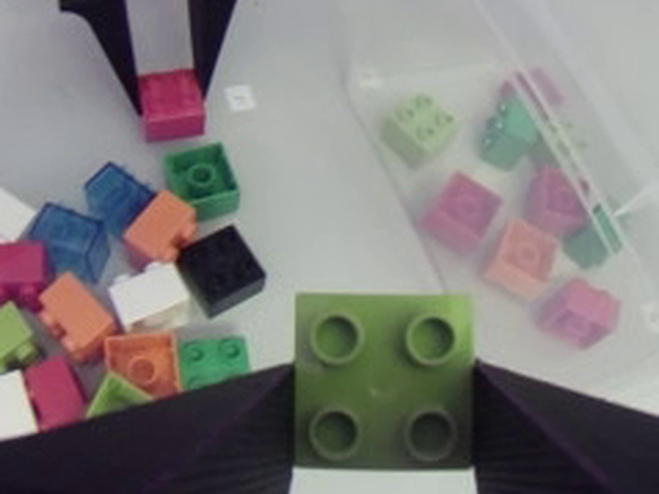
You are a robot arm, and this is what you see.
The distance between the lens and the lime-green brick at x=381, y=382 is 9.9 cm.
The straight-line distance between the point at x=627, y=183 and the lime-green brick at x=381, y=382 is 9.9 cm.
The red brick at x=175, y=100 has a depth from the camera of 30.8 cm.
